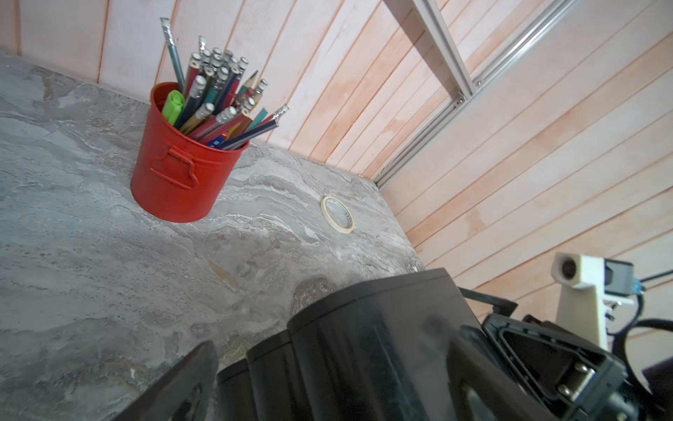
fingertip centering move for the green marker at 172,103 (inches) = 5.1 to the left / 3.0 up
